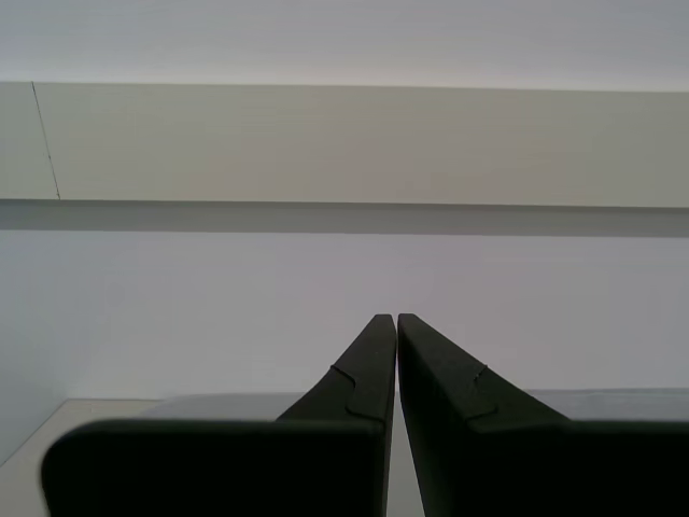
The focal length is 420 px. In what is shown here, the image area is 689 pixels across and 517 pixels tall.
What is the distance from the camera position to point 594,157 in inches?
17.88

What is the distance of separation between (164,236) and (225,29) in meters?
0.250

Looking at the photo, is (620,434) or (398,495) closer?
(620,434)

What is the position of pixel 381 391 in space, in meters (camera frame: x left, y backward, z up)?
(-0.004, -0.065, -0.020)

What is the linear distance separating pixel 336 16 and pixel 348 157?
140 millimetres

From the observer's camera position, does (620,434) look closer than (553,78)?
Yes

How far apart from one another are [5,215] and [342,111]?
432 millimetres

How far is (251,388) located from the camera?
603 millimetres

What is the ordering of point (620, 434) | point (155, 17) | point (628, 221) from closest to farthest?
point (620, 434) < point (155, 17) < point (628, 221)

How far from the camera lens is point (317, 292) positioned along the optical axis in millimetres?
554

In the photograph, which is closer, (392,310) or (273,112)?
(273,112)

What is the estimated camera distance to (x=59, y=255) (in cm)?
52.9

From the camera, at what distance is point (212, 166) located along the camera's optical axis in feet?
1.479

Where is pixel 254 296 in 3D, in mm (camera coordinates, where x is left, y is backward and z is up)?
(129, -554, -45)

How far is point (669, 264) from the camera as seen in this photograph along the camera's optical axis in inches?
21.52

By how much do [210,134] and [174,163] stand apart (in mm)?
51

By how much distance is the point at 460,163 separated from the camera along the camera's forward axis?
45.3cm

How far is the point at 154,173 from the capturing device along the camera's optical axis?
45.3 centimetres

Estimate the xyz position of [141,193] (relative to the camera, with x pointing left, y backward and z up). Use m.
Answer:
(0.233, -0.461, 0.076)

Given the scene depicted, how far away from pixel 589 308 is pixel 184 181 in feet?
1.758

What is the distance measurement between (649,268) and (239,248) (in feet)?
1.747

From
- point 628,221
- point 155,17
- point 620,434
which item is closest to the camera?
point 620,434

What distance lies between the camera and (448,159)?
45.2cm
